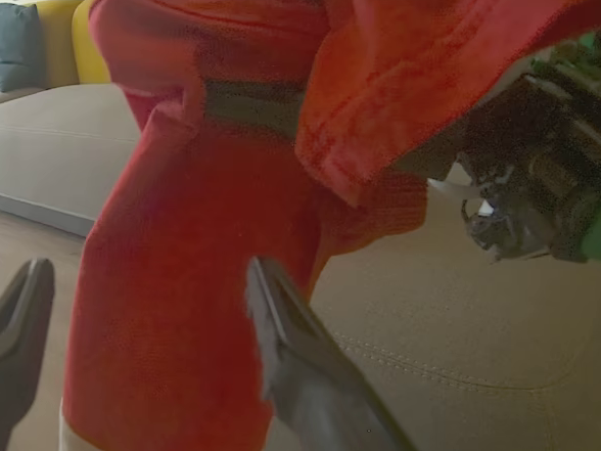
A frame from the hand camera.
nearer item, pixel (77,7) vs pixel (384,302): pixel (384,302)
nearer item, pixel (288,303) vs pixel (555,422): pixel (288,303)
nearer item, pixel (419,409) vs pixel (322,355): pixel (322,355)
